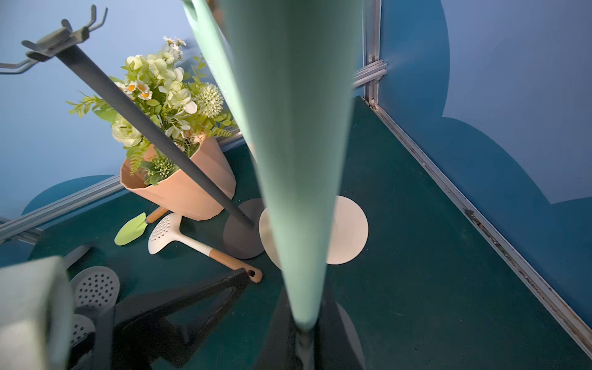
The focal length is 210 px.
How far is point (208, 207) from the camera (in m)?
0.505
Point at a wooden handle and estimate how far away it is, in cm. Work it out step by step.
Position in the image: (229, 261)
Edge pixels: (211, 250), (261, 278)
Span in pixels = √((261 − 211)² + (278 − 250)²) = 57 px
True span ≈ 12.4 cm
Depth = focal length × true span / span in pixels = 210 × 12.4 / 57 = 45.7 cm
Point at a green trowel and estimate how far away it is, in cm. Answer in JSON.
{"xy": [134, 228], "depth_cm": 57.9}
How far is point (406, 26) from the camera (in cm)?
41.9
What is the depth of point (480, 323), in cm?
30.0
